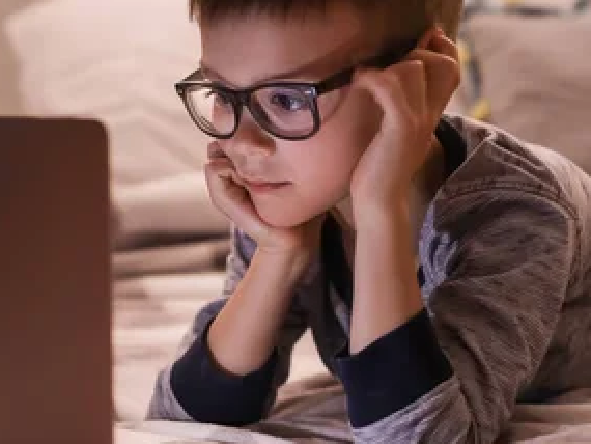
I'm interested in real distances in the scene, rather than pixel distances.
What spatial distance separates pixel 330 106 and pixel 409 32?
10 cm

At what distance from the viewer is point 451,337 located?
1.21 metres

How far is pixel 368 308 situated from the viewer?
3.79 feet

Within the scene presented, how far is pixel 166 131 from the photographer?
7.43 feet

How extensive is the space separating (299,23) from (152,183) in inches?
40.3

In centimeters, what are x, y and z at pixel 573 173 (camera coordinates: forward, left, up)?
(134, -22, 4)

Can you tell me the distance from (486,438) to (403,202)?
0.58ft

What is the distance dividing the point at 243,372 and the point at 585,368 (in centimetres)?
28

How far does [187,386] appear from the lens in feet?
4.35

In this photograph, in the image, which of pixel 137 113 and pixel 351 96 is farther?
pixel 137 113

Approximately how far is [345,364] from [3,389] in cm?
28

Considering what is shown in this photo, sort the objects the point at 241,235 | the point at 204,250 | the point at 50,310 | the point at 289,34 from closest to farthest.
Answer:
the point at 50,310 < the point at 289,34 < the point at 241,235 < the point at 204,250

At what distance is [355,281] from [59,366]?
0.28m

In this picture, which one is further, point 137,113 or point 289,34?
point 137,113

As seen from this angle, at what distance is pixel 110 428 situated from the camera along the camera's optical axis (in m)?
0.95

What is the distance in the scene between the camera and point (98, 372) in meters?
0.95

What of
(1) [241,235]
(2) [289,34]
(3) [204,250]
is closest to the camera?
(2) [289,34]

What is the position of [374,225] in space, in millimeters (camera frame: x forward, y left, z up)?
(1167, -55, -2)

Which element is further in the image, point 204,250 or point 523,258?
point 204,250

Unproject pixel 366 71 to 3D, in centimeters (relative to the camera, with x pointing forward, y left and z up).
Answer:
(117, -5, 10)

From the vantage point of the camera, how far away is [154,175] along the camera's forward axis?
2254mm

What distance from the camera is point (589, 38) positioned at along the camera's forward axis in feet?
6.83

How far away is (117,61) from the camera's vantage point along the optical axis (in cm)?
235
